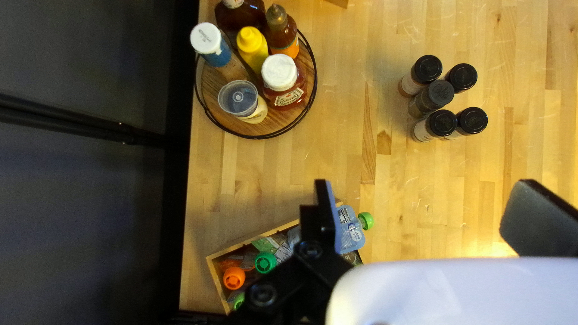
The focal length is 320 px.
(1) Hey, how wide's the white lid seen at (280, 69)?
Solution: 5cm
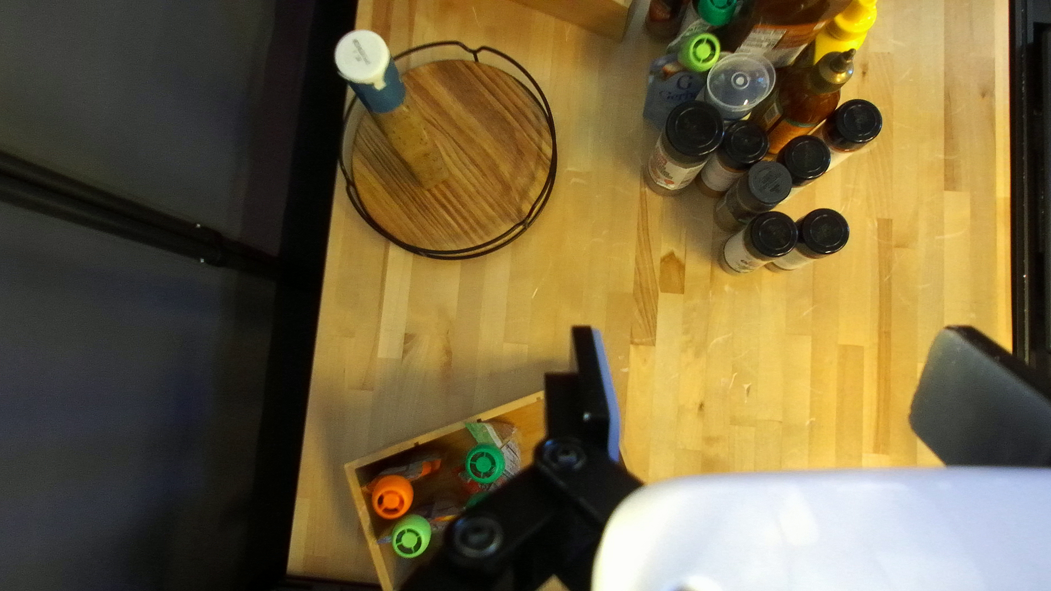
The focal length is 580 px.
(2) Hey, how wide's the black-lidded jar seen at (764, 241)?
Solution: 4cm
